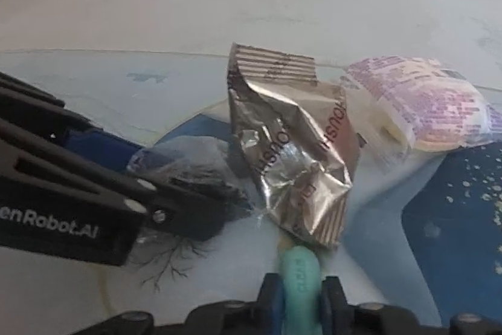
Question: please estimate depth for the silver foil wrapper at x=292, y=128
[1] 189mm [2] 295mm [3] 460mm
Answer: [1] 189mm

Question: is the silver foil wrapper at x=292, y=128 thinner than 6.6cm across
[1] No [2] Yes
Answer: [2] Yes

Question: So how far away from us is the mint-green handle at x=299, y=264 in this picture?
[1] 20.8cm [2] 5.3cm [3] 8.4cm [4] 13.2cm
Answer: [4] 13.2cm

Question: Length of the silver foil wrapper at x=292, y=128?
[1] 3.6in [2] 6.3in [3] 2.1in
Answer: [1] 3.6in

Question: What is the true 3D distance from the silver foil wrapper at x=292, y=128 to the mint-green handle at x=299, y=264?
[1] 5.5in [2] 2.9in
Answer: [2] 2.9in

